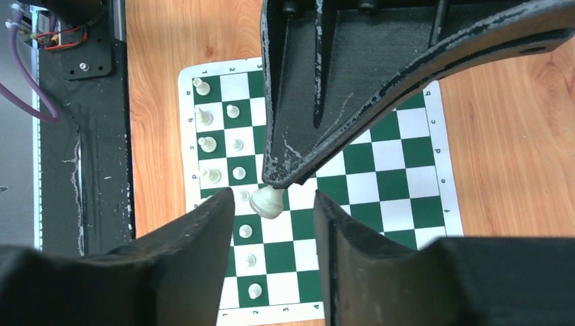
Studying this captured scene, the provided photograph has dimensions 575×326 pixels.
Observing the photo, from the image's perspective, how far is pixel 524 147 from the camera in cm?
35.6

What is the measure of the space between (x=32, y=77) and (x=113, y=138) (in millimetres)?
149

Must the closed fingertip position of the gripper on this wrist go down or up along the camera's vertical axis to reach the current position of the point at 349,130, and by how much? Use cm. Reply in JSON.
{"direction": "up", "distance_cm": 3.0}

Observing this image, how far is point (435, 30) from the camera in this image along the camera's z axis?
0.090m

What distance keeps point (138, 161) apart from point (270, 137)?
312 mm

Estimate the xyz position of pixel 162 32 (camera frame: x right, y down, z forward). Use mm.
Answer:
(-170, -179, 401)

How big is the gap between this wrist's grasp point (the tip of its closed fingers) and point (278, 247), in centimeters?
22.6

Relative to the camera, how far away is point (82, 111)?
391mm

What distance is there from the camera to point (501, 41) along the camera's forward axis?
8.7 cm

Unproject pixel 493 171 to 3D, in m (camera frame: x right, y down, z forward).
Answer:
(0.258, 0.012, 0.355)

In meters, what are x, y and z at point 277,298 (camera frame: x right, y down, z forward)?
(-0.008, 0.166, 0.351)

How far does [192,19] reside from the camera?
1.314 feet

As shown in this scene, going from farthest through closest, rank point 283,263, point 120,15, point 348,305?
1. point 120,15
2. point 283,263
3. point 348,305

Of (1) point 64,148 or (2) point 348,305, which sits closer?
(2) point 348,305

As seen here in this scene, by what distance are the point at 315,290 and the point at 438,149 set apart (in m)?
0.230

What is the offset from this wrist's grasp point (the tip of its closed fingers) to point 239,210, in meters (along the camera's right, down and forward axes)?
(-0.050, 0.044, 0.216)

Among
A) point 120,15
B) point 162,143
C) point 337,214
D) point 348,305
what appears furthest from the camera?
point 120,15

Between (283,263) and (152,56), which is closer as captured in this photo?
(283,263)

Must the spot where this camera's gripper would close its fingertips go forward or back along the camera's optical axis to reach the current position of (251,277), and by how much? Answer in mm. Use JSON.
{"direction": "forward", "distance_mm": 206}

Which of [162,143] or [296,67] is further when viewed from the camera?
[162,143]

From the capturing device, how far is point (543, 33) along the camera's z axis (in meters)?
0.088

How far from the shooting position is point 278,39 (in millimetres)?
118

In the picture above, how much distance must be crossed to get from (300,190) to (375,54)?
27.0cm

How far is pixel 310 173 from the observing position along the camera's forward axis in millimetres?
133

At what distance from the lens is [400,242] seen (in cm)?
35.1

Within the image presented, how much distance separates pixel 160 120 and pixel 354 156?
0.258 meters

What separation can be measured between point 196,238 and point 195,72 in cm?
34.6
